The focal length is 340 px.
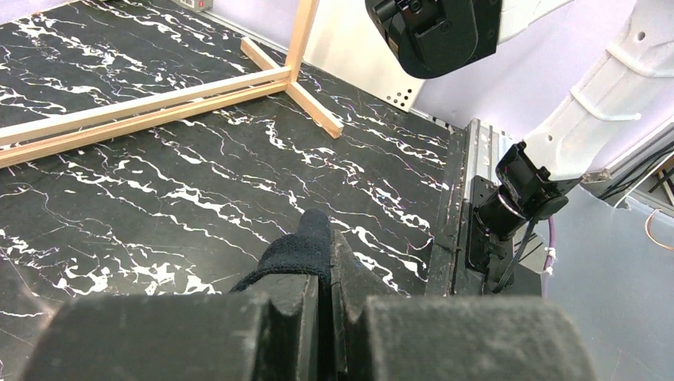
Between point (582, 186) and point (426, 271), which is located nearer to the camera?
point (426, 271)

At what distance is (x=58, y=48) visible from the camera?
501mm

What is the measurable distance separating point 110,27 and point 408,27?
1.949 ft

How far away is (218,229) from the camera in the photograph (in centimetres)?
39.0

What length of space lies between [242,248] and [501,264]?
35.3 cm

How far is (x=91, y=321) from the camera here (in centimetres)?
3.2

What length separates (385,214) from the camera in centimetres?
48.3

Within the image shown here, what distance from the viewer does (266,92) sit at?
1.849 feet

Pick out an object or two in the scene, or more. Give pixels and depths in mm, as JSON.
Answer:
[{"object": "black sock", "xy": [306, 242], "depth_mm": 119}]

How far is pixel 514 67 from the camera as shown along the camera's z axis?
635 millimetres

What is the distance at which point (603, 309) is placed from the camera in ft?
1.606

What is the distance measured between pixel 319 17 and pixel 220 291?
20.62 inches

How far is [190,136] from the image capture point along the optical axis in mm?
468

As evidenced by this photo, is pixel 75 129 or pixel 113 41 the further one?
pixel 113 41

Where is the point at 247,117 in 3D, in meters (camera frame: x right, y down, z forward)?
(-0.127, -0.117, 0.526)

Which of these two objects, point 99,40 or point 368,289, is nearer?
point 368,289

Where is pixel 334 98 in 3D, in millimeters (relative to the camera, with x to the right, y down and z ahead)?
(6, -174, 629)

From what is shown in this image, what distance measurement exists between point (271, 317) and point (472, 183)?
602 millimetres
